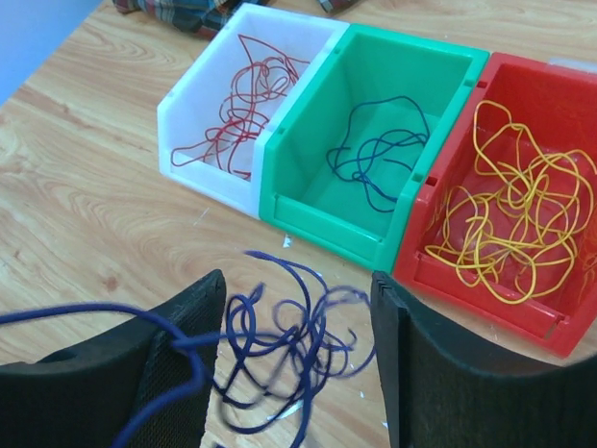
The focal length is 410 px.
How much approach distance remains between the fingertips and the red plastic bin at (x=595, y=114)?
about 17.1cm

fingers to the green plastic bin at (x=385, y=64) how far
about 27.4cm

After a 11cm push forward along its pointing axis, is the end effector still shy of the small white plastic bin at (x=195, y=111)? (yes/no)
yes

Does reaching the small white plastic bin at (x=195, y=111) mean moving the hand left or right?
left

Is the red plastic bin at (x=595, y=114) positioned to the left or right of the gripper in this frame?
right

